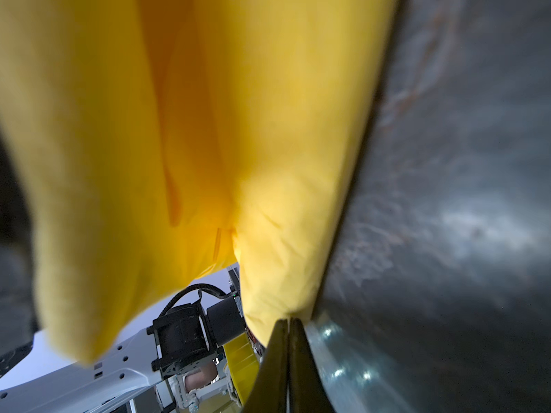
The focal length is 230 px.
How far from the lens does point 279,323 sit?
0.09m

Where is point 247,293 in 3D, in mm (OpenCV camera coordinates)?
(-12, 36, 103)

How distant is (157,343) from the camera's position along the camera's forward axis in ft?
1.12

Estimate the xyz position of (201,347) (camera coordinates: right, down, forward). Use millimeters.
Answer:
(-105, 189, 344)

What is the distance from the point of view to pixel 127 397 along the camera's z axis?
0.33 m

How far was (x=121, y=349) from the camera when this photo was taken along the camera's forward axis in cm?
32.9

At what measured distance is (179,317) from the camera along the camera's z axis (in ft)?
1.20

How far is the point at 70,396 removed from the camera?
29.6 centimetres

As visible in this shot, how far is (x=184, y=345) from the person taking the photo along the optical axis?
344 millimetres

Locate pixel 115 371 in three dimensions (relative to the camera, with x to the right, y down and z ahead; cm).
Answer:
(-20.4, 19.8, 31.5)

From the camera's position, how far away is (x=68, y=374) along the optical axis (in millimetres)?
308

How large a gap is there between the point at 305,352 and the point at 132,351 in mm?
355

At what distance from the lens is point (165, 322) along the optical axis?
14.05 inches
